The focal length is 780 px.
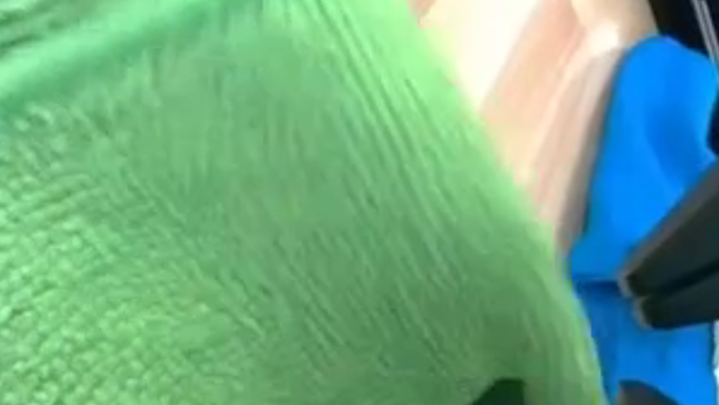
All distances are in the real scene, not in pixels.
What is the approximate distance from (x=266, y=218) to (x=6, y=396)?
0.045 m

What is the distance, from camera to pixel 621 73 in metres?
0.313

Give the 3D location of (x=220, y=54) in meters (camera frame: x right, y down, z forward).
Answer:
(-0.021, -0.023, 0.129)

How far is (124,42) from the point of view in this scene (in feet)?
0.412

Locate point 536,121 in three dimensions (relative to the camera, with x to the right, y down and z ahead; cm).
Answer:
(6.0, -2.7, 25.9)

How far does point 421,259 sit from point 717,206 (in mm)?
50

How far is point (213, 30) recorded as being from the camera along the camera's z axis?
0.129m

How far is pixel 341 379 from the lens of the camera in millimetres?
138

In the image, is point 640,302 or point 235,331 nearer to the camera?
point 640,302

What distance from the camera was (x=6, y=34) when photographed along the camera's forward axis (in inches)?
4.71

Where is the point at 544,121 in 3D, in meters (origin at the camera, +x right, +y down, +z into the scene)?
(0.063, -0.028, 0.264)

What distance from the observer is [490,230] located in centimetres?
12.9

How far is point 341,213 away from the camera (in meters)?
0.133

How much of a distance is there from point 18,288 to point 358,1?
6.7 centimetres

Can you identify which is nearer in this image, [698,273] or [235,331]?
[698,273]

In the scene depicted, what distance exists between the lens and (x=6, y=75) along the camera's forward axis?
118mm

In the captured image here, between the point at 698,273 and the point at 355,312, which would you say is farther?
the point at 355,312

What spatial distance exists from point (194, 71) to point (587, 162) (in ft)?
0.632

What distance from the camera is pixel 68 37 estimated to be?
12.3cm

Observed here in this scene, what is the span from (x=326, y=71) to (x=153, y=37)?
1.02 inches

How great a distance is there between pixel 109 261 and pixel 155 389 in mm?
21
